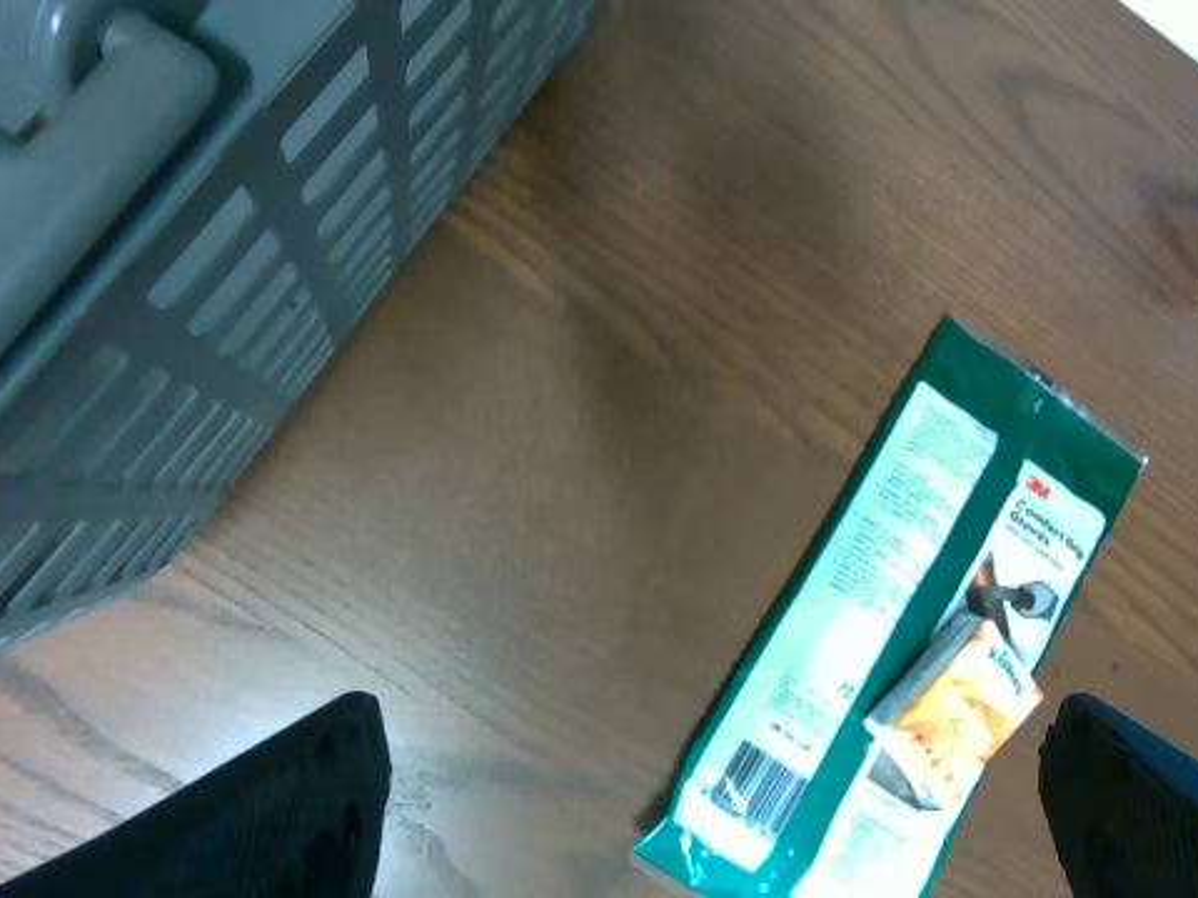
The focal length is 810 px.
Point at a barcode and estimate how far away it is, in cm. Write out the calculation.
Location: (759, 786)
Edge pixels: (726, 771), (792, 812)
Apparent span = √((792 - 726)² + (812 - 771)²) = 78 px
Real span ≈ 3.6 cm
Distance from the camera = focal length · real span / apparent span = 810 · 3.6 / 78 = 37.4 cm
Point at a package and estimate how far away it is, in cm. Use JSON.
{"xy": [994, 477], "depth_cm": 41.5}
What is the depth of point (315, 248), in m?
0.200
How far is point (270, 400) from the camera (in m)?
0.263
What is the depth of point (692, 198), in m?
0.398
